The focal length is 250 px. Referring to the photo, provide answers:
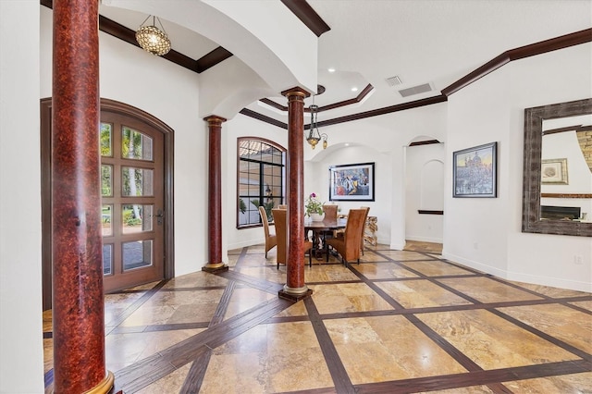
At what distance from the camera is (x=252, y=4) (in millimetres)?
2215

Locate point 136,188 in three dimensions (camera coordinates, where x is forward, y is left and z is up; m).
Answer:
(3.36, 2.15, 0.12)

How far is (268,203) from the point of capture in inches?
264

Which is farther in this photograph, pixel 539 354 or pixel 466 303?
pixel 466 303

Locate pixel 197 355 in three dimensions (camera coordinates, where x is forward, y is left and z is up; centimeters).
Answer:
(191, 76, -122)

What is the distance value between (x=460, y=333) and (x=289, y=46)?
3.23 m

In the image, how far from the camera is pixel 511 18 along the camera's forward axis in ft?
9.35

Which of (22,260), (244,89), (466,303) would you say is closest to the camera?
(22,260)

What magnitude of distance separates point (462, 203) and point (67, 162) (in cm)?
523

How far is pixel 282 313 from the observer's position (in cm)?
262

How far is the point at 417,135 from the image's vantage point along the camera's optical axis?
17.7 ft

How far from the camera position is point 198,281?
140 inches

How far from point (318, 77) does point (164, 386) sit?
455 cm

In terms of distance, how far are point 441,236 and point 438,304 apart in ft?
13.9

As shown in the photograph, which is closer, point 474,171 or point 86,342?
point 86,342

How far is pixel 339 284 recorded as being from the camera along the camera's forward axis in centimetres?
348

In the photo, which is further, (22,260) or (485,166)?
(485,166)

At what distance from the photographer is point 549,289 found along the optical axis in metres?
3.31

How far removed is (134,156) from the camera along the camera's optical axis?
11.0 ft

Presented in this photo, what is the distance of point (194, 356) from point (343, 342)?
3.90ft

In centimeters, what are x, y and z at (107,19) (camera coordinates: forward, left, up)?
(287, 217, 204)

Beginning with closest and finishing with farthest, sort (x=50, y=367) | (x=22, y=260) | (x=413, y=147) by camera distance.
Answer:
(x=22, y=260)
(x=50, y=367)
(x=413, y=147)

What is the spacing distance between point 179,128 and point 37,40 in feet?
9.76
